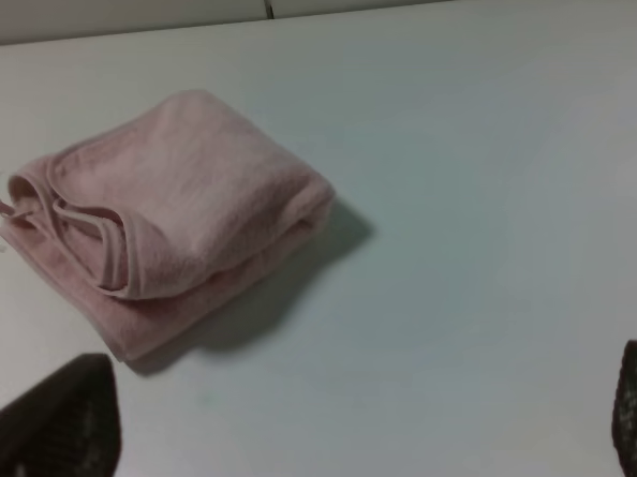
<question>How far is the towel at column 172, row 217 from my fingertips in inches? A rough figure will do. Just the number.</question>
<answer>13</answer>
